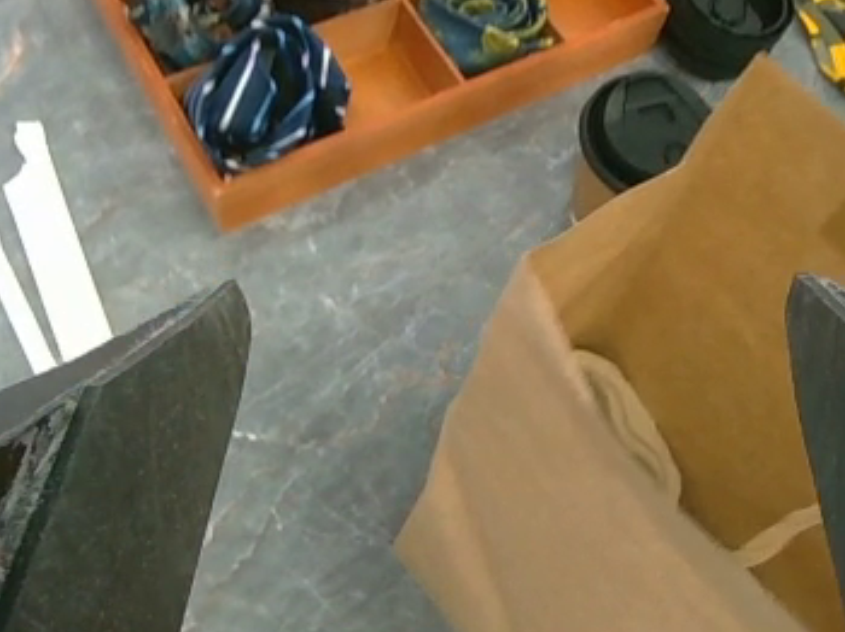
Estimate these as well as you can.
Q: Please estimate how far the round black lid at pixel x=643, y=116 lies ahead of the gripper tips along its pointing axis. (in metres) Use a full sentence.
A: The approach-axis offset between the TCP and the round black lid at pixel x=643, y=116 is 0.302 m.
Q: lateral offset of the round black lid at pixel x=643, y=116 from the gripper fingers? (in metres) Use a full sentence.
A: Compared with the fingertips, the round black lid at pixel x=643, y=116 sits off to the side by 0.070 m to the right.
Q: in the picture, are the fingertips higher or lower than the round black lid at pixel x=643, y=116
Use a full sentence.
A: The fingertips are lower in the picture.
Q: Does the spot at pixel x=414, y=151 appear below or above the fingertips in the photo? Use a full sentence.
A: The spot at pixel x=414, y=151 appears above the fingertips in the photo.
